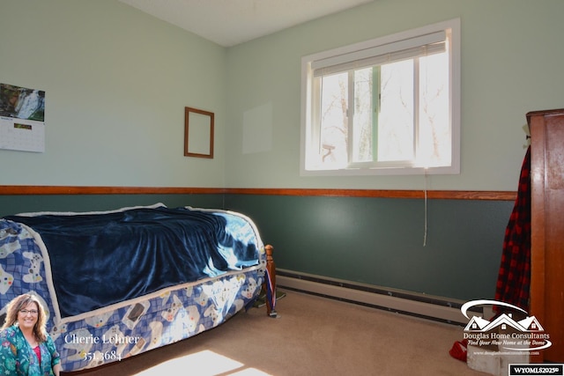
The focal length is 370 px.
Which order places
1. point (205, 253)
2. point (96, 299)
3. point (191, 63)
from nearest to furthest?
point (96, 299)
point (205, 253)
point (191, 63)

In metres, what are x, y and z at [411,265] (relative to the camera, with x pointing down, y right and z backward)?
(0.59, 0.99, -2.81)

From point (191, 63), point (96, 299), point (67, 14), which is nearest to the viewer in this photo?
point (96, 299)

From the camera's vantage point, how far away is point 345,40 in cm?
316

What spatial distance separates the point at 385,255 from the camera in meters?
2.93

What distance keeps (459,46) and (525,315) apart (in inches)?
70.9

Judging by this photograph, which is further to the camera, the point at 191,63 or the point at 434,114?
the point at 191,63

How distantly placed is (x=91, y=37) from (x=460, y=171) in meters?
2.96

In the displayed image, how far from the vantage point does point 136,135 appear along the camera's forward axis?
323 cm

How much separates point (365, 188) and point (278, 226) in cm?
96

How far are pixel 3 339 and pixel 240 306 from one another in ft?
4.94

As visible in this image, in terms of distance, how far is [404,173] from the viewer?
2818 millimetres

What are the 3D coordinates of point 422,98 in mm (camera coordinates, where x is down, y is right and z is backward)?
(-692, 1082, -2854)

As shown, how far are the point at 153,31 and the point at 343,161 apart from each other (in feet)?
6.75

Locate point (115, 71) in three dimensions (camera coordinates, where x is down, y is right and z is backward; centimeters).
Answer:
(-96, -137, -306)

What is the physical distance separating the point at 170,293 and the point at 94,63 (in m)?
1.99

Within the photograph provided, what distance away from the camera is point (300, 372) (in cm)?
191

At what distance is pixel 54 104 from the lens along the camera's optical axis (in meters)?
2.70

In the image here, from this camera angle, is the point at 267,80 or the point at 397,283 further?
the point at 267,80

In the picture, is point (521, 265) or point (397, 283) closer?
point (521, 265)

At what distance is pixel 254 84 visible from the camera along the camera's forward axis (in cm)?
377

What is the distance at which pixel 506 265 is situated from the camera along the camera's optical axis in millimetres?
2074

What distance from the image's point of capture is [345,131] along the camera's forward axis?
10.7ft
